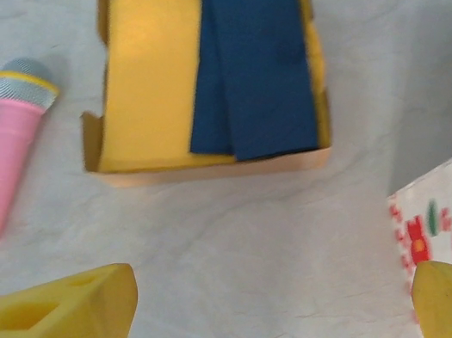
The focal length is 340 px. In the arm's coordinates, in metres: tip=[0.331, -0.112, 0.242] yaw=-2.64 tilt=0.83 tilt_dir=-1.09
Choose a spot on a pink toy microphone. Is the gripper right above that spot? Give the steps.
Pink toy microphone: pixel (16, 136)
Where the gripper would land: (266, 284)
Error right in the image ≈ -0.235 m
Error up in the image ≈ 0.130 m
Image right, in the arm's axes = (cos(yaw), sin(yaw)) = (cos(-2.64), sin(-2.64)) = (-0.877, -0.481)
Image up, in the arm's axes = (-sin(yaw), cos(yaw)) = (0.481, -0.877)
Move = error right × image right + error up × image up = -0.235 × (-0.877, -0.481) + 0.130 × (0.481, -0.877) = (0.269, -0.001) m
Target = tip + move = (0.331, -0.112) + (0.269, -0.001) = (0.600, -0.113) m
Distance to move = √(0.269² + (-0.001)²) = 0.269 m
Lined up (within 0.02 m)? 0.269 ≥ 0.02, so no
